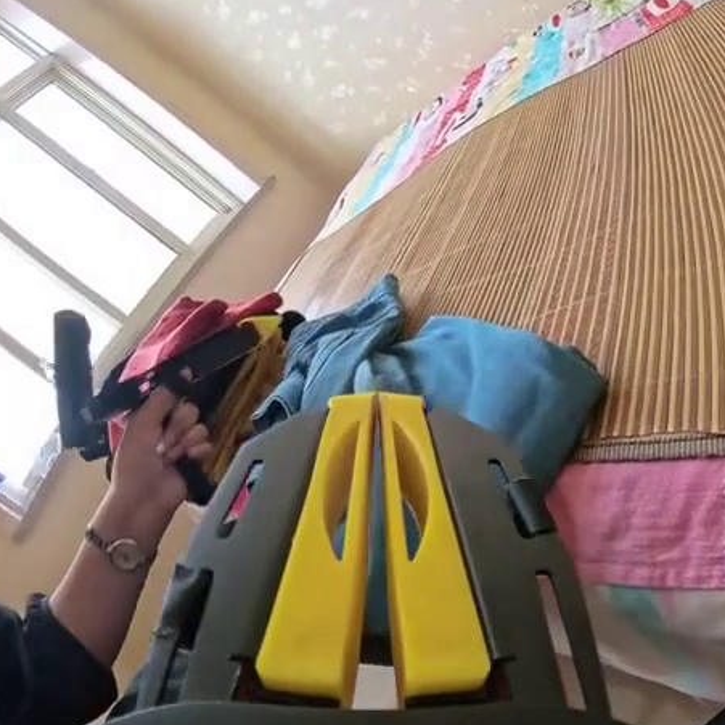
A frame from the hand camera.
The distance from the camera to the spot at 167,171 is 203.9 cm.
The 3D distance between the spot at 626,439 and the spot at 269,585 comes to 24.0 cm.
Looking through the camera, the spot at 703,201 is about 29.2 cm away.
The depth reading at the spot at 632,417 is 24.1 cm.
